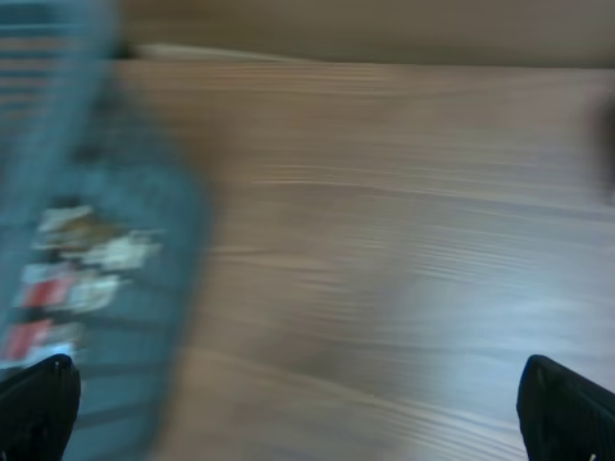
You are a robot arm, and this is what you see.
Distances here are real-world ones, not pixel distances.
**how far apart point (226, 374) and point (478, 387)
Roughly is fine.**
~0.25m.

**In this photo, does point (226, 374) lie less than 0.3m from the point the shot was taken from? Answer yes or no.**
No.

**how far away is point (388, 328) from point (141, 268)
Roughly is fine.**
~0.25m.

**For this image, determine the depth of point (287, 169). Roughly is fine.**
~0.51m.

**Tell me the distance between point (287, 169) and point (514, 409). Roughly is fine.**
~0.44m.

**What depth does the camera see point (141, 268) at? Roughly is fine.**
~0.35m.

